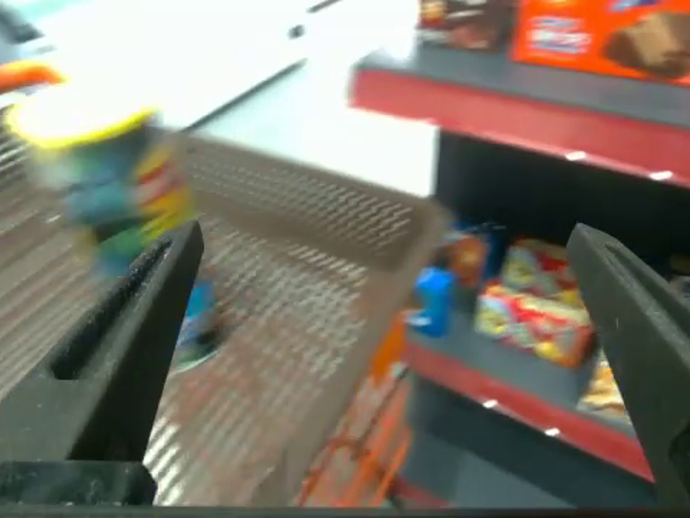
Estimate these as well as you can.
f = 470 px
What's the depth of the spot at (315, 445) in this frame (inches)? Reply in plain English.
Estimated at 10.7 inches.

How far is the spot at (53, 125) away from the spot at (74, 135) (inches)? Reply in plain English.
Just about 0.6 inches.

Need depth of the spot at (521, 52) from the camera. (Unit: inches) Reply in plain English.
Estimated at 17.6 inches.

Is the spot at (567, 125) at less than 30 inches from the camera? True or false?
True.

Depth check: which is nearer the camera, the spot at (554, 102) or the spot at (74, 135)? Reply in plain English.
The spot at (74, 135) is nearer.

